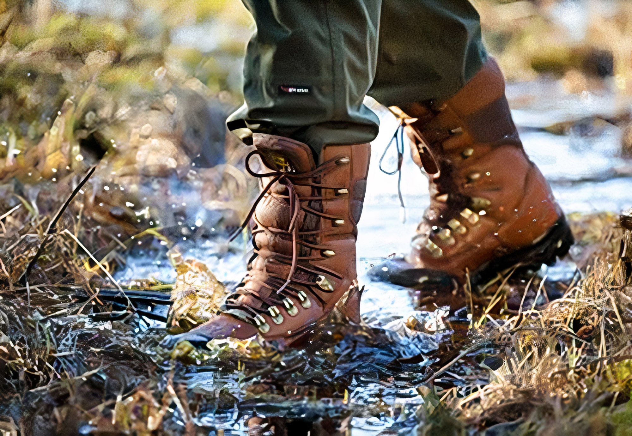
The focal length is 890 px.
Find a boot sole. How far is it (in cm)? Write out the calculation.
Pixel: (483, 272)
Edges: (373, 280), (574, 242)
Size in pixels = sqrt((574 - 373)**2 + (280 - 242)**2) = 205 px
Actual size ~ 29.8 cm
Depth = focal length * actual size / size in pixels = 890 * 29.8 / 205 = 129.4 cm
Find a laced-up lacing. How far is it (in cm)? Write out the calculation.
Pixel: (294, 259)
Edges: (264, 331), (304, 172)
Size in pixels = sqrt((304 - 264)**2 + (331 - 172)**2) = 164 px
Actual size ~ 20.5 cm
Depth = focal length * actual size / size in pixels = 890 * 20.5 / 164 = 111.2 cm
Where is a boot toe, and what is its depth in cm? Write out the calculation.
Pixel: (409, 275)
Edges: (369, 269), (452, 281)
Size in pixels = sqrt((452 - 369)**2 + (281 - 269)**2) = 84 px
Actual size ~ 12.3 cm
Depth = focal length * actual size / size in pixels = 890 * 12.3 / 84 = 130.3 cm
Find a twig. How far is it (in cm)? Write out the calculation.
Pixel: (55, 221)
Edges: (24, 276), (94, 165)
Size in pixels = sqrt((94 - 24)**2 + (276 - 165)**2) = 131 px
Actual size ~ 16.8 cm
Depth = focal length * actual size / size in pixels = 890 * 16.8 / 131 = 114.1 cm
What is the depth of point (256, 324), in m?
1.070
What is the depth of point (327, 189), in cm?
112.9
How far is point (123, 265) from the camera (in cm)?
150.3
